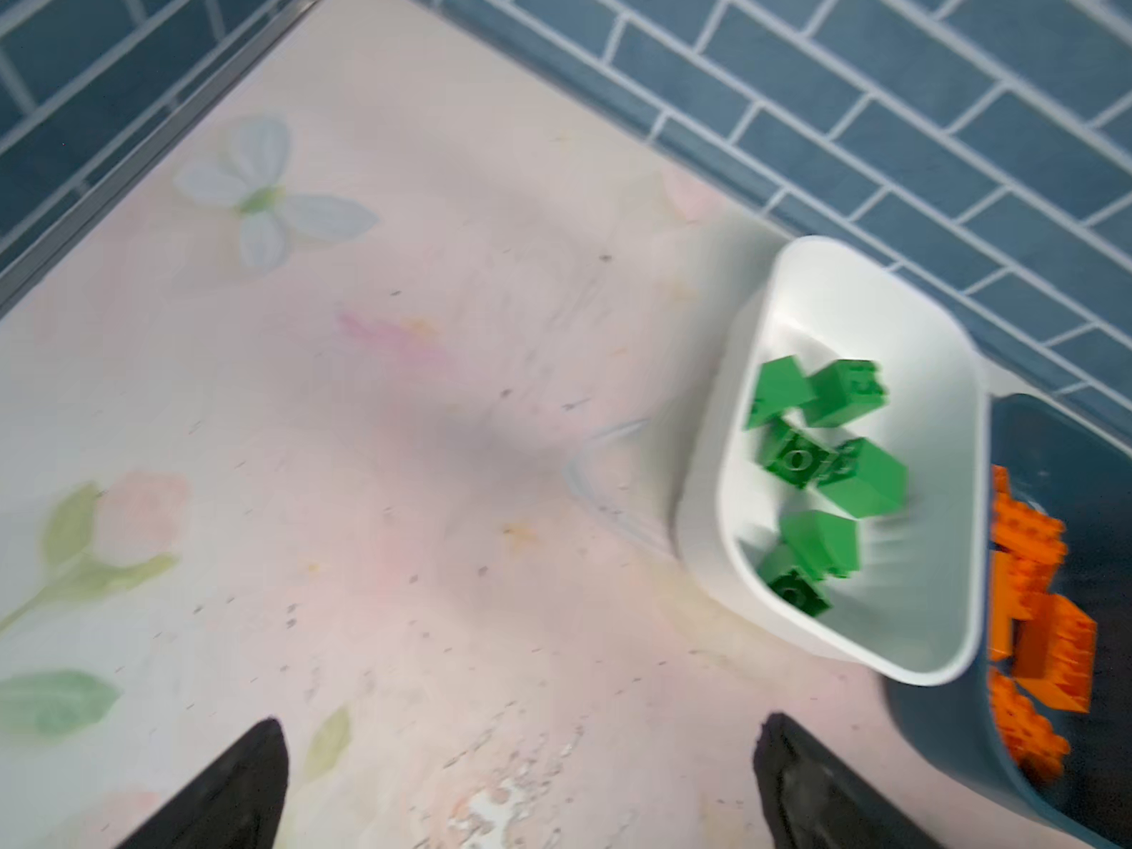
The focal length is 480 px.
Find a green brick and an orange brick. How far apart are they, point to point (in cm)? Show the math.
Green brick: at (863, 481), depth ≈ 31.4 cm
Orange brick: at (1054, 654), depth ≈ 33.0 cm
Difference in the image plane ≈ 18.1 cm
Depth difference = 33.0 - 31.4 = 1.6 cm
Straight-line distance = sqrt(difference in the image plane^2 + depth difference^2) = sqrt(18.1^2 + 1.6^2) = 18.2 cm
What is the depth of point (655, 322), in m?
0.355
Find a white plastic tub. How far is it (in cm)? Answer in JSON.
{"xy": [830, 308], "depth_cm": 35.8}
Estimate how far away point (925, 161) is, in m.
0.370
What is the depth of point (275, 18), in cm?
40.9
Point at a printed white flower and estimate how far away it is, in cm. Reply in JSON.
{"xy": [234, 180], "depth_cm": 30.6}
